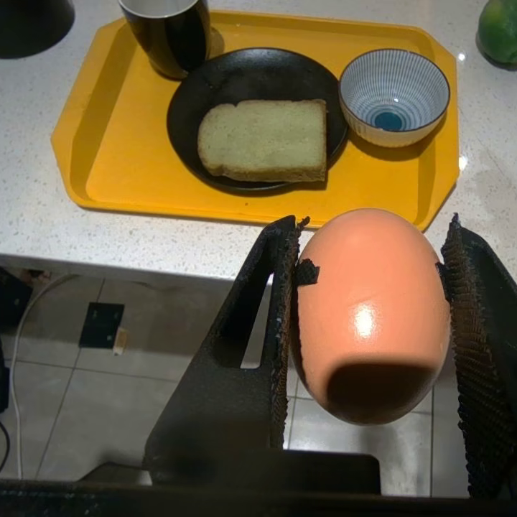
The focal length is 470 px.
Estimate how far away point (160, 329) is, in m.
1.29
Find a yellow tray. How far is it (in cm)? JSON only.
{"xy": [126, 174], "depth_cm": 50.3}
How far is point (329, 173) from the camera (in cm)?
51.0
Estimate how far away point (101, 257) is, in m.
0.47
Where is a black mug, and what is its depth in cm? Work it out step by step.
Position in the image: (170, 22)
Edge pixels: (136, 39), (210, 39)
Size in pixels = 210 - 136 = 74 px
Actual size: about 7.9 cm
Depth = focal length * actual size / size in pixels = 470 * 7.9 / 74 = 50.2 cm
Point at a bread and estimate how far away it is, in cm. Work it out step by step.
Position in the image: (259, 135)
Edge pixels: (197, 140), (325, 140)
Size in pixels = 325 - 197 = 128 px
Actual size: about 13.5 cm
Depth = focal length * actual size / size in pixels = 470 * 13.5 / 128 = 49.6 cm
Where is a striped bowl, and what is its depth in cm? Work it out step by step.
Position in the image: (393, 88)
Edge pixels: (340, 98), (449, 98)
Size in pixels = 449 - 340 = 109 px
Actual size: about 11.3 cm
Depth = focal length * actual size / size in pixels = 470 * 11.3 / 109 = 48.7 cm
